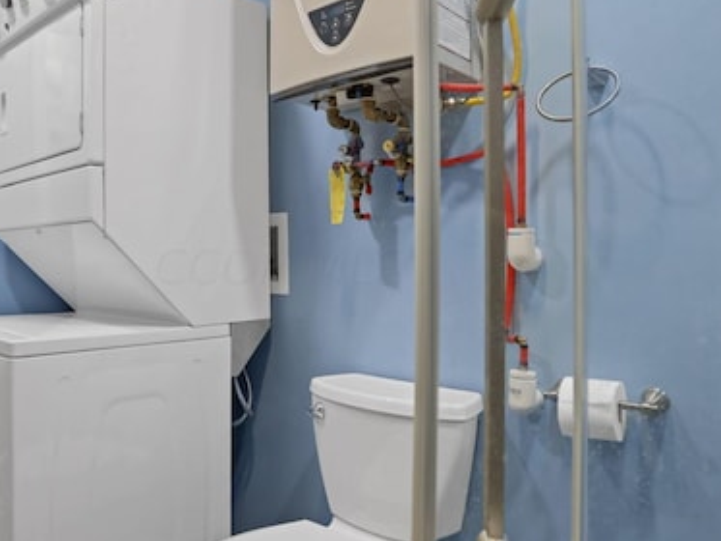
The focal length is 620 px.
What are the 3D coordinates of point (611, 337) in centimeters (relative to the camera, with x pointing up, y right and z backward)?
(-13, 49, -130)

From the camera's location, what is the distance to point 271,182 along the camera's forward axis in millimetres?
2088

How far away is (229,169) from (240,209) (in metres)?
0.13

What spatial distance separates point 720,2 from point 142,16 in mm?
1333

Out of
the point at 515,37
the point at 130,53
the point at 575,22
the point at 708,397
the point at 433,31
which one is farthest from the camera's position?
the point at 130,53

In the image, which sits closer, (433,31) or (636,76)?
(433,31)

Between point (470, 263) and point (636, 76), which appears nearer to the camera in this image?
point (470, 263)

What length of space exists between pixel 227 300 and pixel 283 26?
2.63 feet

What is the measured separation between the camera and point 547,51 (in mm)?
851

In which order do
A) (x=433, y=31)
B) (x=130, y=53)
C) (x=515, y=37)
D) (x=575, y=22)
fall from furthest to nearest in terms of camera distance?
(x=130, y=53)
(x=575, y=22)
(x=515, y=37)
(x=433, y=31)

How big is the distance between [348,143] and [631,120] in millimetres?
730

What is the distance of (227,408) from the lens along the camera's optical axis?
185cm

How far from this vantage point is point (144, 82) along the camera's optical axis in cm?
164

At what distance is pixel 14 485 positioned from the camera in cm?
134

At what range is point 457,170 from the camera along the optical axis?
0.96 meters

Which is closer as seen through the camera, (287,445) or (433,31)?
(433,31)

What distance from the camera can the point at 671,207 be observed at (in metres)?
1.28

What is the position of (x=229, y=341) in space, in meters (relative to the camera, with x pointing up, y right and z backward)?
(-0.22, -0.41, -1.86)

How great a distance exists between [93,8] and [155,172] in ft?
1.47

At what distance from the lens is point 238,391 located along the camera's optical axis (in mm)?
2133

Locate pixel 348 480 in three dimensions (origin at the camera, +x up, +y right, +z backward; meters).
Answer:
(-0.53, -0.04, -1.57)

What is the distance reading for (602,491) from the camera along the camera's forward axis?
122cm

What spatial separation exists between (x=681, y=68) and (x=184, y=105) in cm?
121
